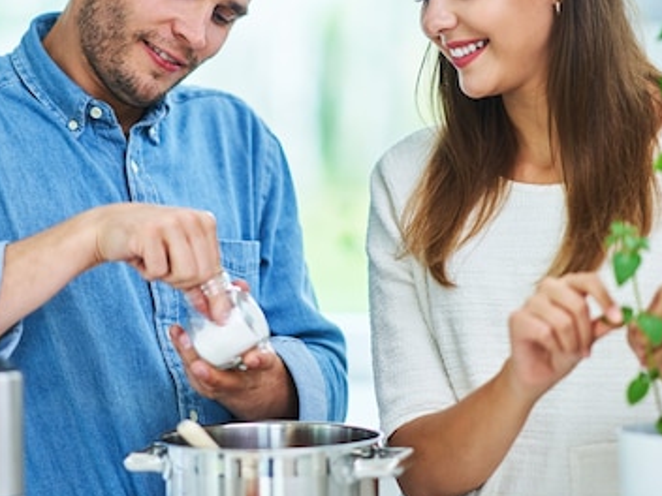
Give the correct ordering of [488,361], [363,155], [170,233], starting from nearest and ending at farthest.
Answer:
[170,233] → [488,361] → [363,155]

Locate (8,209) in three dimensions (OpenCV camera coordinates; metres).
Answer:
(-0.39, -0.05, 1.91)

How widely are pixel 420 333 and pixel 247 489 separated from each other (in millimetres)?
543

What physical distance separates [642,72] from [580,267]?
302 millimetres

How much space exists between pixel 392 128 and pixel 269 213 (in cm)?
125

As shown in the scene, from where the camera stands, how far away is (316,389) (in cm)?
197

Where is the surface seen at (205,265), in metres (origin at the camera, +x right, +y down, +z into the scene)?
(-0.12, 0.02, 1.59)

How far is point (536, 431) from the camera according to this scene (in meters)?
1.87

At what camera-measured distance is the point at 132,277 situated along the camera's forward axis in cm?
196

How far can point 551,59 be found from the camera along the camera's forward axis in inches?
78.2

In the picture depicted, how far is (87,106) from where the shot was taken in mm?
1973

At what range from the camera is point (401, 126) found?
335cm

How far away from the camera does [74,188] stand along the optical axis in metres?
1.96

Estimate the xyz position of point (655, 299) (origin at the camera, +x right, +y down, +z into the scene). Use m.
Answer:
(0.28, 0.05, 1.40)

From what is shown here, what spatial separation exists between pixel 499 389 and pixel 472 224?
0.34 m

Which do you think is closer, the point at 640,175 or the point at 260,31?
the point at 640,175

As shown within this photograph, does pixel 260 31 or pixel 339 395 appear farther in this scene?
pixel 260 31

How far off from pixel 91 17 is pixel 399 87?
4.71 ft

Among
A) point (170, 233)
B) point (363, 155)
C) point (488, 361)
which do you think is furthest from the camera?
point (363, 155)

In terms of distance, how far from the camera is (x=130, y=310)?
6.35 feet

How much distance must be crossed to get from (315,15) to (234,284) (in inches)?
69.7

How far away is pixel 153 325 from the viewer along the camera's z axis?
1.97 m

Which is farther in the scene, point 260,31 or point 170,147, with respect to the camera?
point 260,31
